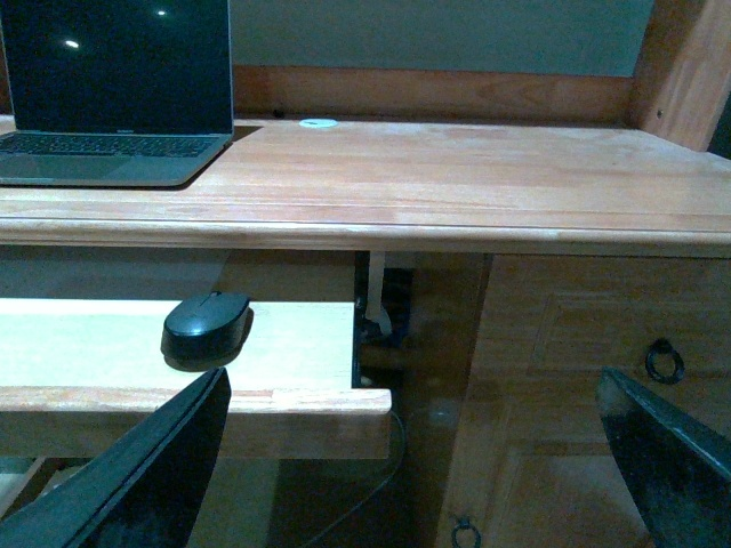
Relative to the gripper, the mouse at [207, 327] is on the left.
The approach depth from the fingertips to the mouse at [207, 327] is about 20.2 cm.
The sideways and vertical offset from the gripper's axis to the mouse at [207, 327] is 12.8 cm to the left and 13.3 cm down.
